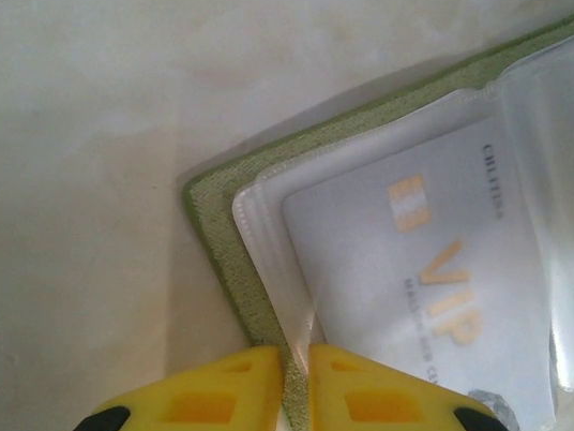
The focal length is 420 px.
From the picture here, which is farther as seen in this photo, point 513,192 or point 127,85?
point 513,192

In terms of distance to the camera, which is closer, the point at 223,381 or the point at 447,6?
the point at 223,381

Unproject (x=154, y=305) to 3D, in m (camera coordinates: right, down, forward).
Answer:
(-0.026, 0.018, 0.083)

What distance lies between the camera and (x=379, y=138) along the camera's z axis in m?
0.090

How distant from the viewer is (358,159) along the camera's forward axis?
88mm

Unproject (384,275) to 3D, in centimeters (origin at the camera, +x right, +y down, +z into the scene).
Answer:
(2.1, 1.3, 9.2)

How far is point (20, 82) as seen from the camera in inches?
2.73

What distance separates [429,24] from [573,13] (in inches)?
2.06

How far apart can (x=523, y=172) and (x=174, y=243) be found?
8.5cm

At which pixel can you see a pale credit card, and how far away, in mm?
[423, 271], 95 mm

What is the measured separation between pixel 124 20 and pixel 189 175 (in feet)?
0.098

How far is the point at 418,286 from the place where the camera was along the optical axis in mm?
96

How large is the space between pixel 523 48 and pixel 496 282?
0.198ft

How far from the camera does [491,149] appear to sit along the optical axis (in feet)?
0.322

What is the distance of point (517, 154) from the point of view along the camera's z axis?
0.335ft

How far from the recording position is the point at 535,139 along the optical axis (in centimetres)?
10.5

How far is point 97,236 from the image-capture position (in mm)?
77
